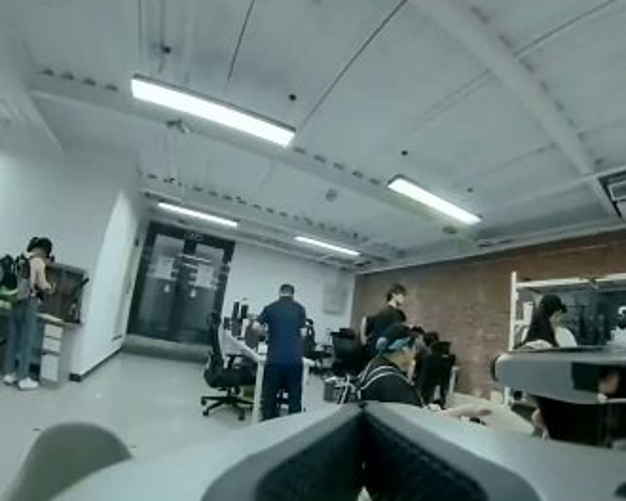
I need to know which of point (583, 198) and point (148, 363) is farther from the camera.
Point (148, 363)

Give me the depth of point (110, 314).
12.8 feet

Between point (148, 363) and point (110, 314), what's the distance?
3.6 feet

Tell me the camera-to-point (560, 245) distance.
9.1 feet

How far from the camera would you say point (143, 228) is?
17.1 feet

